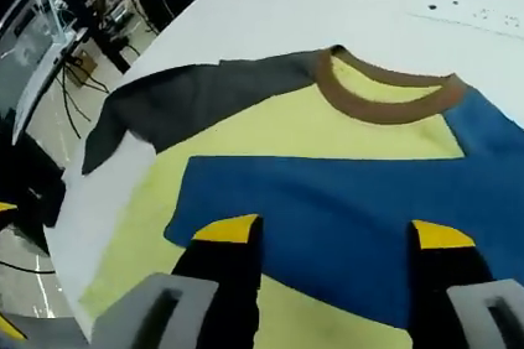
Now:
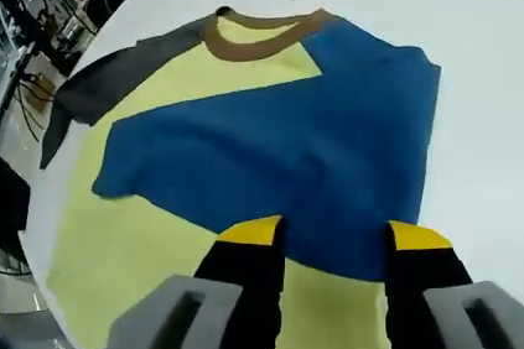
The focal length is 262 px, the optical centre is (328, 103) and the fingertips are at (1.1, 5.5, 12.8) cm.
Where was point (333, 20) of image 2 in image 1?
[470, 91]
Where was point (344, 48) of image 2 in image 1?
[484, 129]
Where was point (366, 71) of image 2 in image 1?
[505, 159]
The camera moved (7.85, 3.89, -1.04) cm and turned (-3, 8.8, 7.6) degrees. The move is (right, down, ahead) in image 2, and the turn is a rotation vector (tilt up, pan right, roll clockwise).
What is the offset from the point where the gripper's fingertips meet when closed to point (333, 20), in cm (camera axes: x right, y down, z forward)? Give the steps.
Same point in image 1: (470, 91)
Lens distortion: too large to triangulate
Depth ≈ 22.1 cm
Right of the camera ≈ 0.5 cm
Down from the camera ≈ -7.3 cm
Offset = (right, down, depth) − fingertips = (0.5, -7.3, 22.1) − (1.1, 5.5, 12.8) = (-0.6, -12.8, 9.3) cm
Between the fingers? no
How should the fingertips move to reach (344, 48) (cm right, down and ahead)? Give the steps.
Same point in image 1: (484, 129)
Lens distortion: too large to triangulate
Depth ≈ 20.1 cm
Right of the camera = (x − centre x) × depth / focal length = (344 − 328) × 20.1 / 262 = 1.2 cm
Down from the camera = (y − centre y) × depth / focal length = (48 − 103) × 20.1 / 262 = -4.2 cm
Offset = (right, down, depth) − fingertips = (1.2, -4.2, 20.1) − (1.1, 5.5, 12.8) = (0.1, -9.7, 7.3) cm
Between the fingers? no
